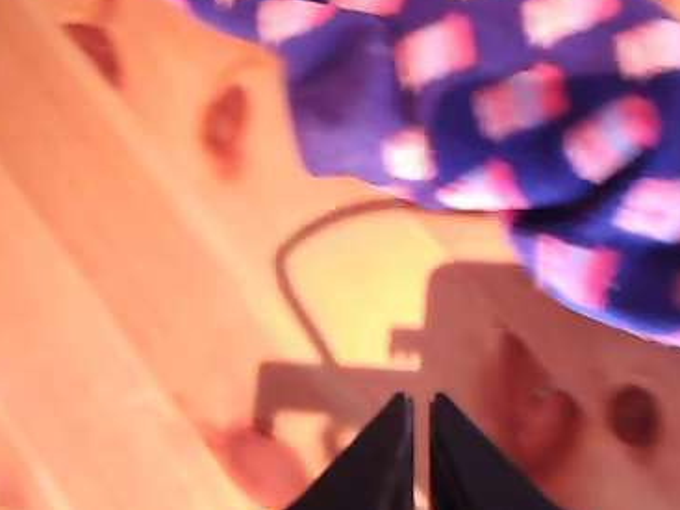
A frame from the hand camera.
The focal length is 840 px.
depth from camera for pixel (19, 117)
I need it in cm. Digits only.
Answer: 29.9
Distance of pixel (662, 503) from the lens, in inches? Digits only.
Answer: 8.5
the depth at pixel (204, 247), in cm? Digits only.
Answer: 26.9
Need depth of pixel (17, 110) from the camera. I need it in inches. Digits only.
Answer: 11.8
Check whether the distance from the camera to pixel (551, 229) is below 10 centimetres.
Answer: No.
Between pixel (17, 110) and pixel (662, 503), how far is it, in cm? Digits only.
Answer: 24.0
